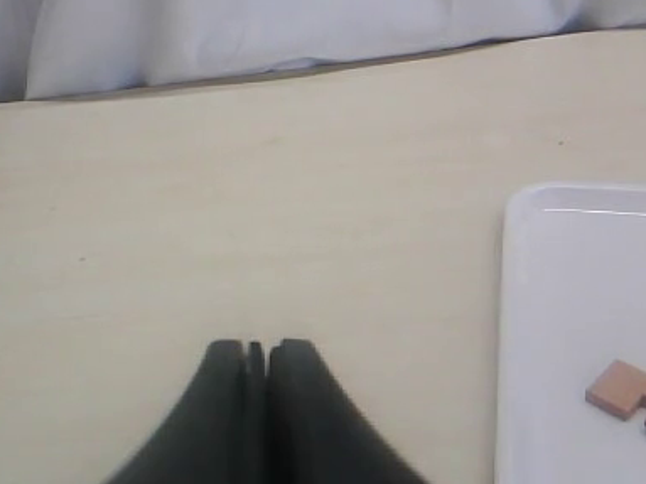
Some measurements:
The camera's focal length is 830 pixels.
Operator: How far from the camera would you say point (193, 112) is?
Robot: Roughly 0.620 meters.
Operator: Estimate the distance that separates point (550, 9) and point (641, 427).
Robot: 0.401 meters or so.
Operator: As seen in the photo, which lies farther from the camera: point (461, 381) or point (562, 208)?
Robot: Point (562, 208) is more distant.
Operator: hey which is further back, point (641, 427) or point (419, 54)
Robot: Point (419, 54), it's more distant.
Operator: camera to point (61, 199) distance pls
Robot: About 0.536 meters from the camera.
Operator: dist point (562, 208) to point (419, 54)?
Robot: Around 0.240 meters.
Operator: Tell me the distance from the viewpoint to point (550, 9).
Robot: I'd estimate 0.649 meters.
